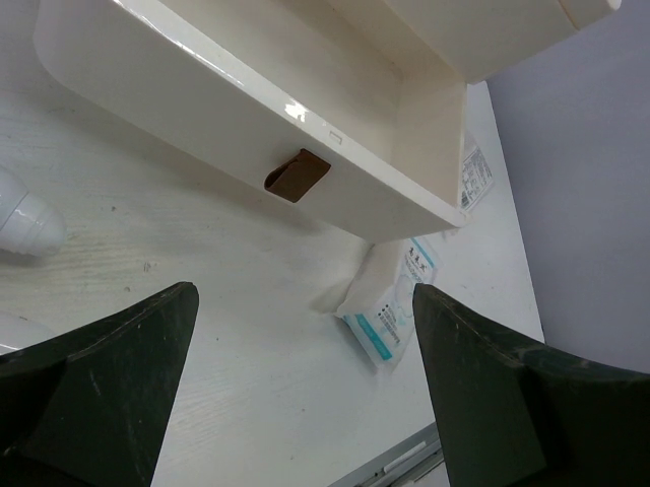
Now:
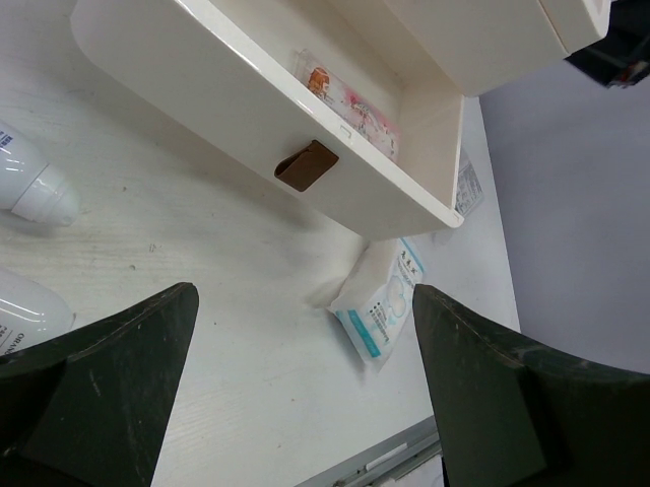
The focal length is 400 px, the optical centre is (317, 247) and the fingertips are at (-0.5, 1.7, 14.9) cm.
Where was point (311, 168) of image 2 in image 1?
[301, 178]
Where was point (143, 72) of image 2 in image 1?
[115, 91]
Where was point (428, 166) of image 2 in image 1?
[429, 163]
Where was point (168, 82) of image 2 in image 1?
[142, 100]
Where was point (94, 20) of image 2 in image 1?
[55, 40]
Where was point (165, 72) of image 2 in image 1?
[137, 89]
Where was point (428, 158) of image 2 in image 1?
[428, 154]
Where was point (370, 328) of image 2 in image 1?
[379, 331]
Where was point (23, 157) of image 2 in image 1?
[1, 189]
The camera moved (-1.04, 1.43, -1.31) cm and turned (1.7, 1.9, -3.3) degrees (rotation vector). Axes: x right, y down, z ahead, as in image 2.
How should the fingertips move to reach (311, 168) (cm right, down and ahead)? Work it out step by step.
In image 1: (301, 178)
Lens distortion: small
With the camera's turn undone = (301, 178) rotated by (-1.7, -1.9, 3.3) degrees = (291, 189)
Shift in y = 189 - 168 = 21 px
Pixels from centre = 189 - 247 = -58 px
Depth = (focal length × move down - pixels from centre × move ahead) / shift = (400 × 1.43 - (-58) × (-1.31)) / 21 = (572 - 75.98) / 21 = 496.02 / 21 = 23.6 cm
Right of the camera = (x - centre x) × depth / focal length = (311 - 317) × 23.6 / 400 = -0.4 cm
Down from the camera = (y - centre y) × depth / focal length = (168 - 247) × 23.6 / 400 = -4.7 cm
Offset = (right, down, depth) - fingertips = (-0.4, -4.7, 23.6) - (-0.5, 1.7, 14.9) = (0.1, -6.4, 8.7) cm
Between the fingers? no
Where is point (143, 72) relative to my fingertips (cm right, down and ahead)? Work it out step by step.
In image 1: (115, 91)
Lens distortion: small
With the camera's turn undone = (115, 91) rotated by (-1.7, -1.9, 3.3) degrees = (110, 90)
Shift in x = 110 - 143 = -33 px
Pixels from centre = 110 - 317 = -207 px
Depth = (focal length × move right - pixels from centre × move ahead) / shift = (400 × (-1.04) - (-207) × (-1.31)) / (-33) = (-416 - 271.17) / (-33) = -687.17 / (-33) = 20.8 cm
Right of the camera = (x - centre x) × depth / focal length = (143 - 317) × 20.8 / 400 = -9.0 cm
Down from the camera = (y - centre y) × depth / focal length = (72 - 247) × 20.8 / 400 = -9.1 cm
Offset = (right, down, depth) - fingertips = (-9.0, -9.1, 20.8) - (-0.5, 1.7, 14.9) = (-8.5, -10.8, 5.9) cm
Between the fingers? no
